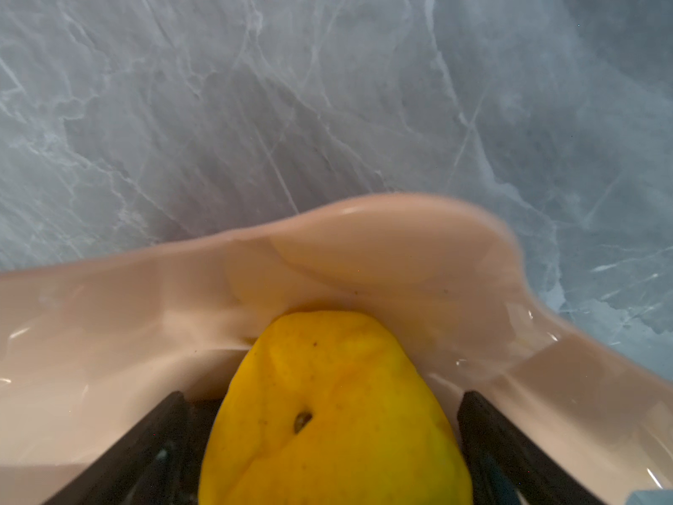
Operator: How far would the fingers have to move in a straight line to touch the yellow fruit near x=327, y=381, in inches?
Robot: That's about 1.0 inches.
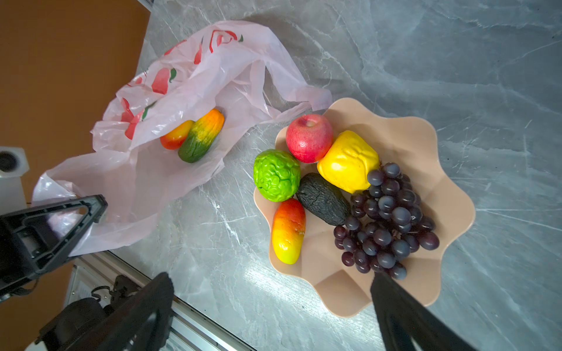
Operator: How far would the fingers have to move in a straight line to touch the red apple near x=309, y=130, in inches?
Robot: That's about 7.2 inches.
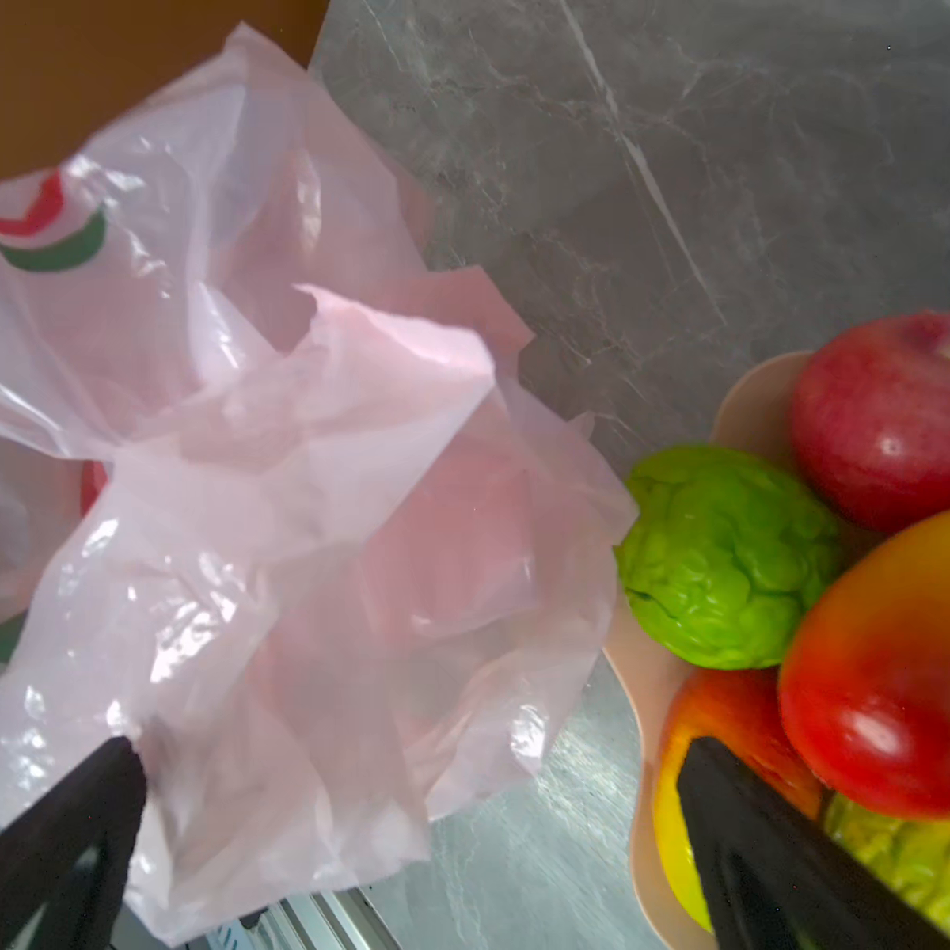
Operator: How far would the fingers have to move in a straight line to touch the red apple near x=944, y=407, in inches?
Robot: That's about 6.0 inches.
